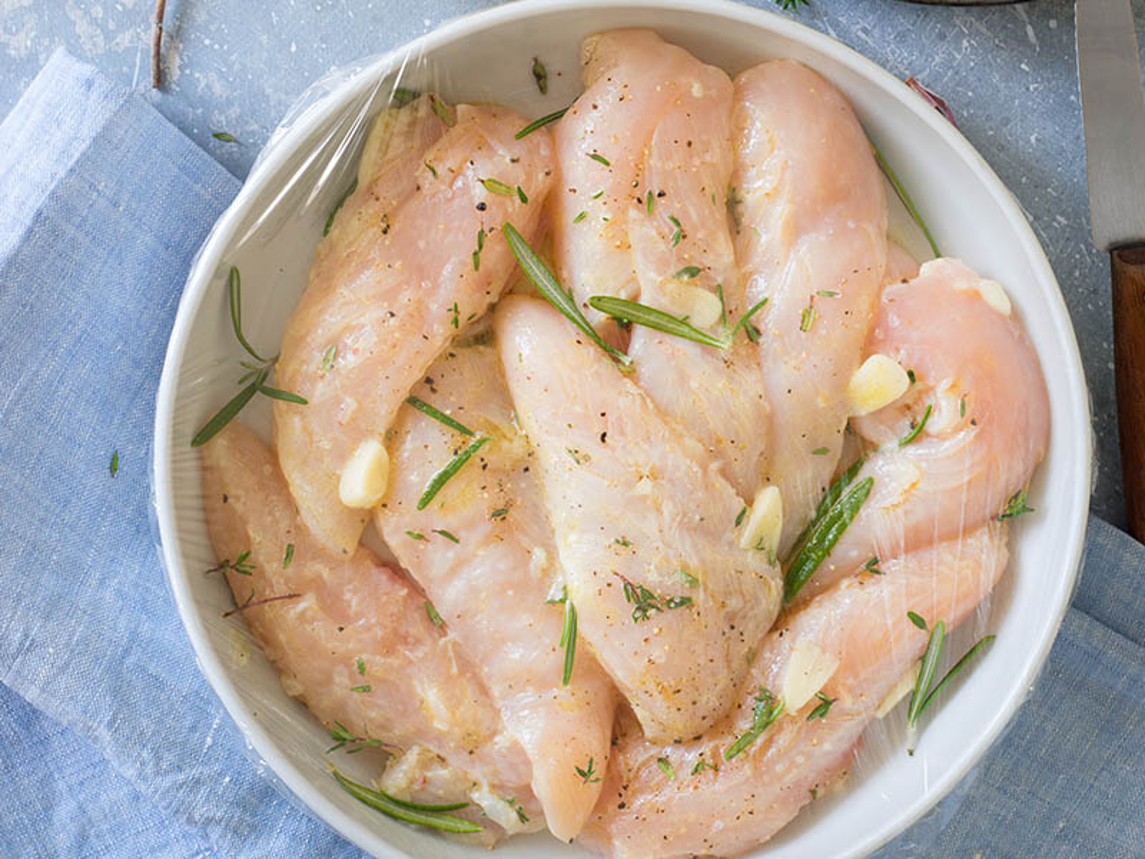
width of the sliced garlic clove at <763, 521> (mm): 9
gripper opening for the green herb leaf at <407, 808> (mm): 5
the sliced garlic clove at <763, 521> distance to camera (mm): 457
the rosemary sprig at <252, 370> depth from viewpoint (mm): 473
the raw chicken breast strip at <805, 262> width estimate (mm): 38
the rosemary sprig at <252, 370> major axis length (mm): 45
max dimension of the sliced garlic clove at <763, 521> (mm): 16
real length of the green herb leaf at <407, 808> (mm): 43
